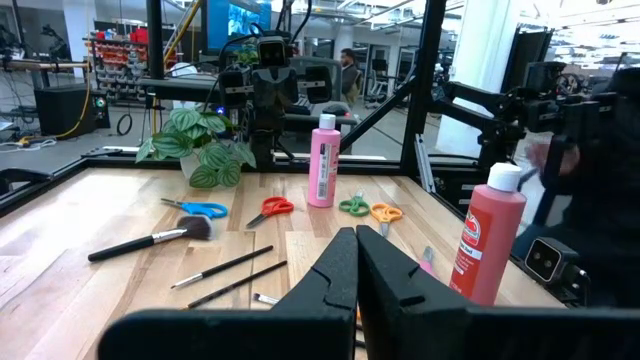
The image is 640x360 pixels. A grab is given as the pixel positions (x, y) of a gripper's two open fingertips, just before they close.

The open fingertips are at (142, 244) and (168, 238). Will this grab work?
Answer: No

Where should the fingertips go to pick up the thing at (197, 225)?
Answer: [[175, 220], [180, 240]]

